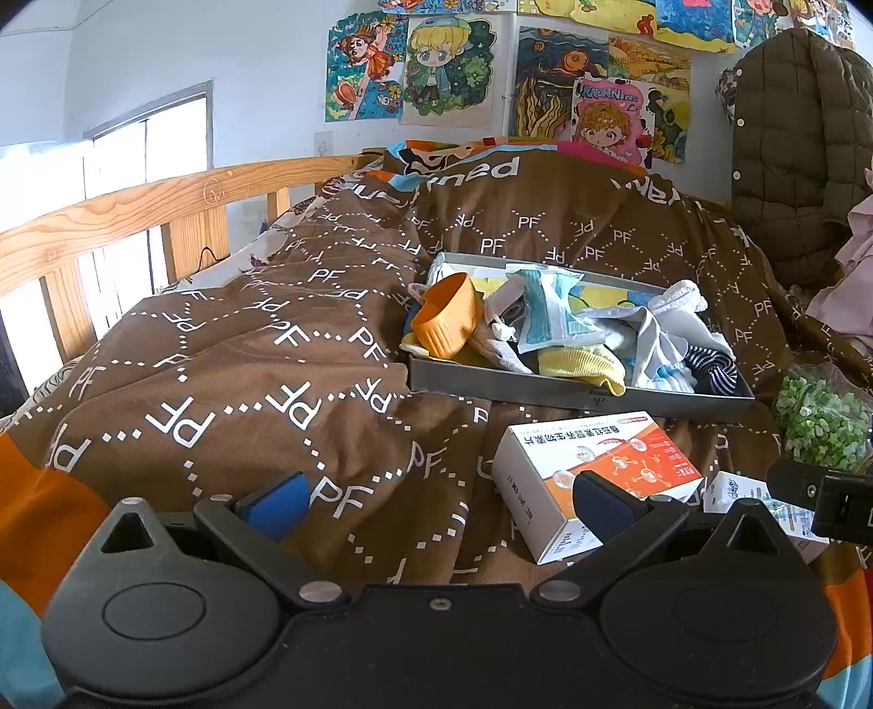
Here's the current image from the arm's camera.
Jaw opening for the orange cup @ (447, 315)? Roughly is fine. The width of the orange cup @ (447, 315) is 5 cm.
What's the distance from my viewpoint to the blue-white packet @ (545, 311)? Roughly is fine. The estimated depth of the blue-white packet @ (545, 311) from the camera is 33 cm.
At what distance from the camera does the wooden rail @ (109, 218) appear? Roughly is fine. Looking through the camera, the wooden rail @ (109, 218) is about 29 cm away.
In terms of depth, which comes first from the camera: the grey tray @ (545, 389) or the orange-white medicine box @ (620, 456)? Measured from the camera, the closer of the grey tray @ (545, 389) and the orange-white medicine box @ (620, 456) is the orange-white medicine box.
